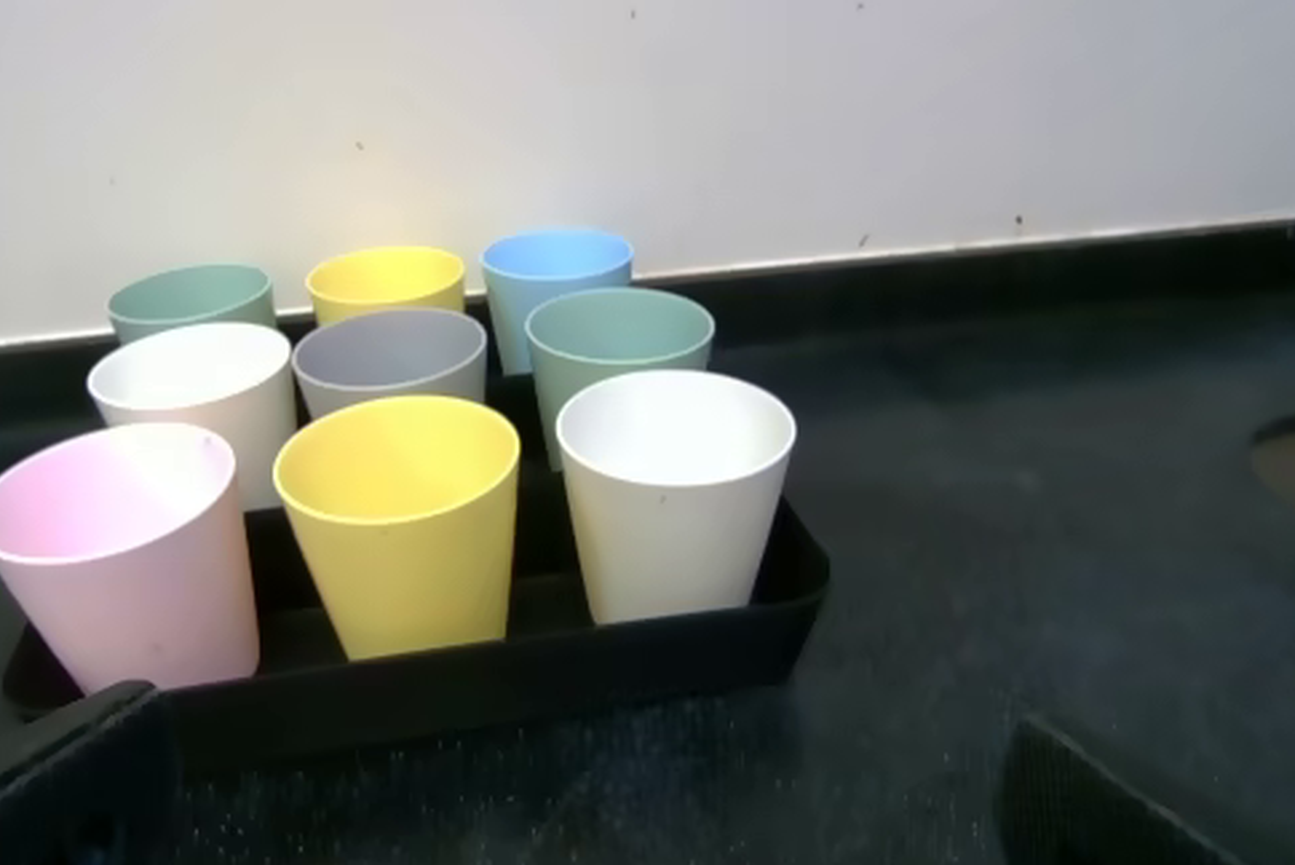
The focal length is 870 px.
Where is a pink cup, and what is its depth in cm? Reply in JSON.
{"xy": [111, 520], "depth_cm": 28.5}
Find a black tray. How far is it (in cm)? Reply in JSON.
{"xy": [319, 705], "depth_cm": 26.5}
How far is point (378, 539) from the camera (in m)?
0.239
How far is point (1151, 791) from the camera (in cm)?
7.0
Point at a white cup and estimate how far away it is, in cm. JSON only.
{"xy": [675, 437], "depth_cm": 30.0}
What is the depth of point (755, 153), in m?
0.459
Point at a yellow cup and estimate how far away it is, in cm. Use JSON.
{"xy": [394, 469], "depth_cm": 28.9}
